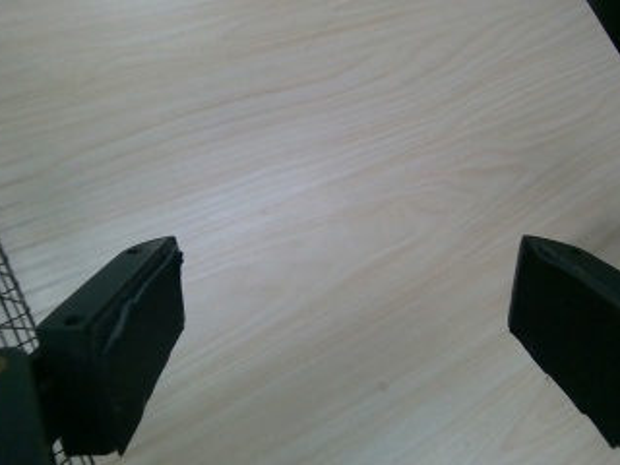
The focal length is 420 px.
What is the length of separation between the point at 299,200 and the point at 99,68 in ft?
0.518

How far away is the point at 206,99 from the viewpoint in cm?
29.0

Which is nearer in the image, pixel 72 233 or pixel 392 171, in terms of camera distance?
pixel 72 233

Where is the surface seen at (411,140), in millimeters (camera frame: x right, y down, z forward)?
(79, -72, 329)

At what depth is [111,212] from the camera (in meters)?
0.255

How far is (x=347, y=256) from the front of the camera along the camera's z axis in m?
0.291

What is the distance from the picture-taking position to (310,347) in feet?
0.884

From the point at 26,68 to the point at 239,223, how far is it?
0.165 metres

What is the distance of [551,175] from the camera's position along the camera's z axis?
361 mm

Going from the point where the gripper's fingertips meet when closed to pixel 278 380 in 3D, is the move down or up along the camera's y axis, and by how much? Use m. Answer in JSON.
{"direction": "down", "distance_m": 0.084}

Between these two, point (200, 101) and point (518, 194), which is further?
point (518, 194)

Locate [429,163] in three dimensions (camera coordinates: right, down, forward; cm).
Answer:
(9.3, -5.4, 32.8)

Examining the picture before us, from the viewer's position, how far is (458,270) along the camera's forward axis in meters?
0.313

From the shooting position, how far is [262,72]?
0.307 metres

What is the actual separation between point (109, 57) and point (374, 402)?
0.287 m

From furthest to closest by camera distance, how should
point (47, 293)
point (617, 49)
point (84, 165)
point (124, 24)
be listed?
1. point (617, 49)
2. point (124, 24)
3. point (84, 165)
4. point (47, 293)

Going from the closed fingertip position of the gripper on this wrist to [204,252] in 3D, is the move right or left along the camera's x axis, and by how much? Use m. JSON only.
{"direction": "left", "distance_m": 0.075}

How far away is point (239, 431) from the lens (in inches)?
9.68

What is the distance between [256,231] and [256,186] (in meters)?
0.031

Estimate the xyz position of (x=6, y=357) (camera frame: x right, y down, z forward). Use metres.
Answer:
(-0.045, 0.018, 0.061)

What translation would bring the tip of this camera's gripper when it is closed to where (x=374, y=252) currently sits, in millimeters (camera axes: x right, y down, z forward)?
(38, 7, 184)

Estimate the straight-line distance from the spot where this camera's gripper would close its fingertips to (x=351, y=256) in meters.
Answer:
0.180

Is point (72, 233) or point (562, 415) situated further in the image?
point (562, 415)

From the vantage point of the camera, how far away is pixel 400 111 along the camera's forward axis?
0.333m

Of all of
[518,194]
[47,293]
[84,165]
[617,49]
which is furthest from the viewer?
[617,49]

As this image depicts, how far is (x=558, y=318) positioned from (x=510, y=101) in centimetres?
33.9

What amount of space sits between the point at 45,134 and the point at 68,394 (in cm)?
24.4
